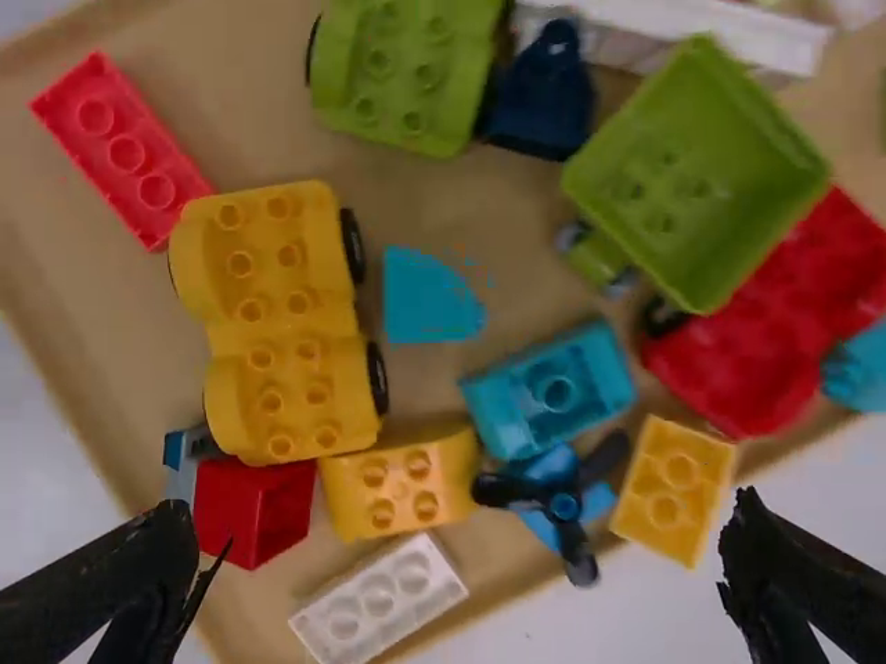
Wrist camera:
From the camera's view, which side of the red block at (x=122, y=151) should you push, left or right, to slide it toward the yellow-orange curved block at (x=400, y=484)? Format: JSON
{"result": "left"}
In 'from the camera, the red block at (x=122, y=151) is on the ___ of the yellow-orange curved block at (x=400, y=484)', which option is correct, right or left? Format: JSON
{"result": "left"}
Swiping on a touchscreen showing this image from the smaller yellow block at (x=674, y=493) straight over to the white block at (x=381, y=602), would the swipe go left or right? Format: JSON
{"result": "left"}
